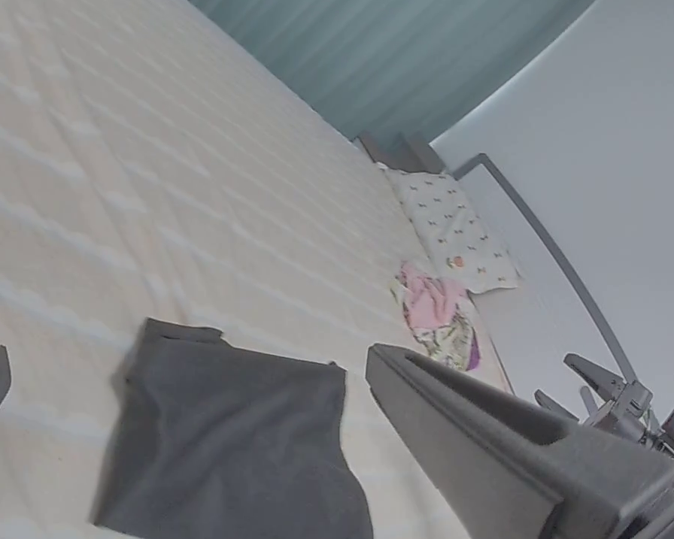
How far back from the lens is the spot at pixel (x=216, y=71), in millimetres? Approximately 829 mm.
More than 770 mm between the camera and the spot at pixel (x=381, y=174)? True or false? True.
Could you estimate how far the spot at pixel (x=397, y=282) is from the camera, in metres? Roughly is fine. Approximately 1.00 m.
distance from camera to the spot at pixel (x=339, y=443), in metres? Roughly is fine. Approximately 0.47 m.
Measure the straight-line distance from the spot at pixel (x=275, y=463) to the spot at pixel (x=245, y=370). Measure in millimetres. Approximately 90 mm.
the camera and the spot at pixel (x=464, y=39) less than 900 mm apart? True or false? False.
